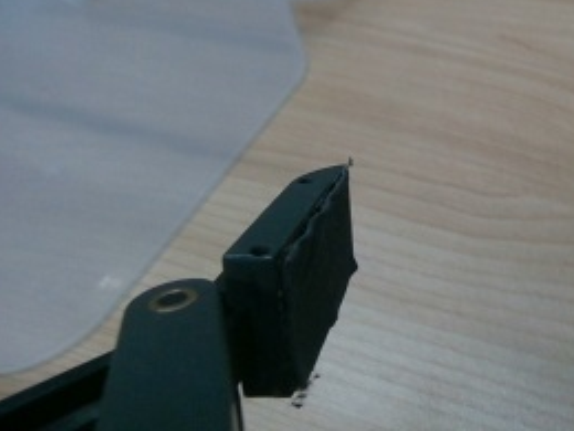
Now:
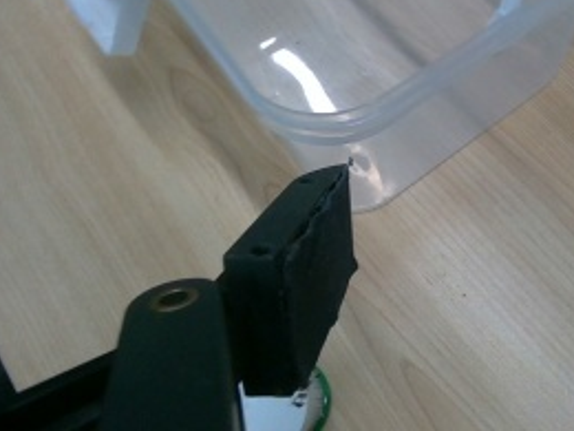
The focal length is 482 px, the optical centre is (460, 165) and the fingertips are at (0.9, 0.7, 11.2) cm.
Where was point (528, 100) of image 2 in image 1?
[284, 105]
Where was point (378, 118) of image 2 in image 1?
out of view
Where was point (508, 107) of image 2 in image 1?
[259, 123]
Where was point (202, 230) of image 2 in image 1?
out of view
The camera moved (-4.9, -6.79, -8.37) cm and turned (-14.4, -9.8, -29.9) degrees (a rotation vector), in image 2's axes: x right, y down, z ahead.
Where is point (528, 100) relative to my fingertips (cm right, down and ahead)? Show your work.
In image 1: (284, 105)
Lens distortion: small
Without the rotation = (284, 105) rotated by (14.4, 9.8, 29.9) degrees = (445, -79)
Parallax in y = -79 - 100 = -179 px
Pixels from centre = -79 - 165 = -244 px
Depth = (focal length * move down - pixels from centre * move ahead) / parallax = (482 * (-6.79) - (-244) * (-8.37)) / (-179) = (-3272.78 - 2042.28) / (-179) = -5315.06 / (-179) = 29.7 cm
Right of the camera = (x - centre x) * depth / focal length = (528 - 460) * 29.7 / 482 = 4.2 cm
Down from the camera = (y - centre y) * depth / focal length = (100 - 165) * 29.7 / 482 = -4.0 cm
From the fingertips = (right, down, depth) - fingertips = (4.2, -4.0, 29.7) - (0.9, 0.7, 11.2) = (3.3, -4.7, 18.5) cm
Is that point where the fingertips would close? no
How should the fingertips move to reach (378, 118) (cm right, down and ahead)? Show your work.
In image 1: out of view, so can't triangulate
Depth ~ 17.1 cm
Right of the camera = (x - centre x) * depth / focal length = (378 - 460) * 17.1 / 482 = -2.9 cm
Down from the camera = (y - centre y) * depth / focal length = (118 - 165) * 17.1 / 482 = -1.7 cm
From the fingertips = (right, down, depth) - fingertips = (-2.9, -1.7, 17.1) - (0.9, 0.7, 11.2) = (-3.8, -2.4, 5.9) cm
Is that point where the fingertips would close? no
